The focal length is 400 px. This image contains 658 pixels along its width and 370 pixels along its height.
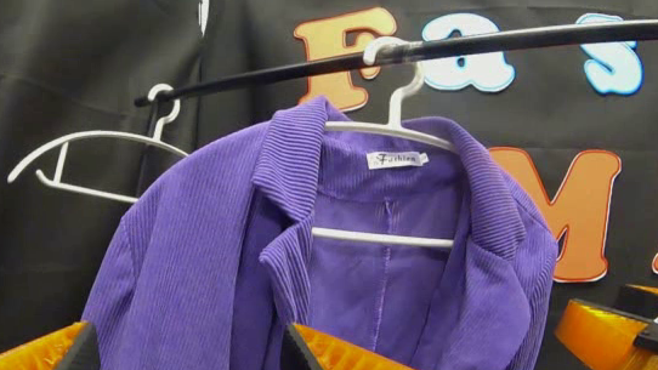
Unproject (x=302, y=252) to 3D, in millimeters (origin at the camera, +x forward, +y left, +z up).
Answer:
(277, 17, -55)

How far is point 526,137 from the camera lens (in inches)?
29.46

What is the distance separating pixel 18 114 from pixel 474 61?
3.071 ft

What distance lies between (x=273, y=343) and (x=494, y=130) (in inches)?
26.65

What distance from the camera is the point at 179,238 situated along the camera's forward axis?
263mm

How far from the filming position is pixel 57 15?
546mm

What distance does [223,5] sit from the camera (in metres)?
1.084

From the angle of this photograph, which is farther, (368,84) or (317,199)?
(368,84)

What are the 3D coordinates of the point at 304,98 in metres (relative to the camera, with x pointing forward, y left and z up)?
(0.945, 0.056, 0.241)

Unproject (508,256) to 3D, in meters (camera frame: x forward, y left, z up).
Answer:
(0.311, -0.162, -0.072)

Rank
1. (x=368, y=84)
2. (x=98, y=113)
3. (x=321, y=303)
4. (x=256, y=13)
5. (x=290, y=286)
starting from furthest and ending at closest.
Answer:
(x=256, y=13), (x=368, y=84), (x=98, y=113), (x=321, y=303), (x=290, y=286)

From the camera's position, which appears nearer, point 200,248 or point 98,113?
point 200,248

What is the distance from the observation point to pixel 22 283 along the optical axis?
50.1cm

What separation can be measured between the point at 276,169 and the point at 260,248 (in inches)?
2.65

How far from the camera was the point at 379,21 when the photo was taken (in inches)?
36.15

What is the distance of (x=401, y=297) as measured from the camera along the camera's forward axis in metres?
0.340

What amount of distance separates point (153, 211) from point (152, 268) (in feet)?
0.166

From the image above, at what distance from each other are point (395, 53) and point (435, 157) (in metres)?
0.109

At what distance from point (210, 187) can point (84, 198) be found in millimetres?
546

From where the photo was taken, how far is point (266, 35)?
1.014 meters

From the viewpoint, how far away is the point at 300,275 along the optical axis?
0.272m

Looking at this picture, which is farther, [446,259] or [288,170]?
[446,259]

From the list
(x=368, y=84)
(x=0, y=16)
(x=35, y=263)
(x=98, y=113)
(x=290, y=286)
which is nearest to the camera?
(x=290, y=286)
